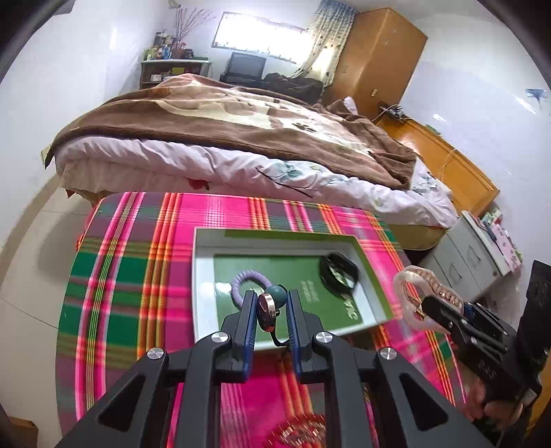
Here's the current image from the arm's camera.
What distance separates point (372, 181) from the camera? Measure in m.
Approx. 0.799 metres.

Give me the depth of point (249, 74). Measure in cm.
Approx. 191.1 centimetres.

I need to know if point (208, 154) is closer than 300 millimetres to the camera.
No.

